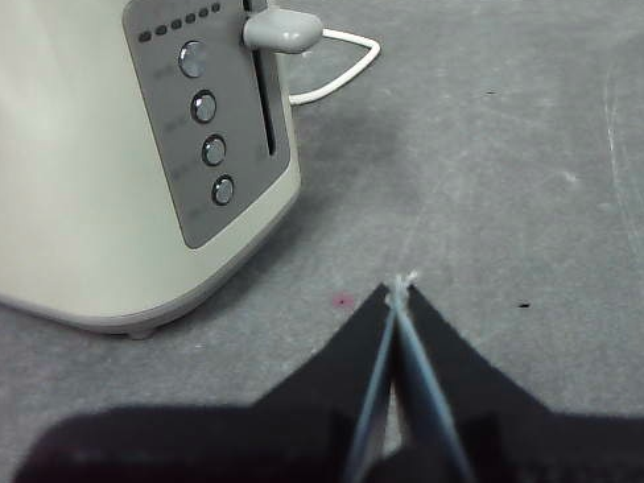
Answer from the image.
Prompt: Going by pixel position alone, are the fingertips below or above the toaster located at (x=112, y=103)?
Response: Below

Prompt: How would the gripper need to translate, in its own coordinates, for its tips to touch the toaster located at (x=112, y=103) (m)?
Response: Left 0.103m, up 0.021m, forward 0.092m

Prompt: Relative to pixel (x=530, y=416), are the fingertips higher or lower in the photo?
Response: Higher

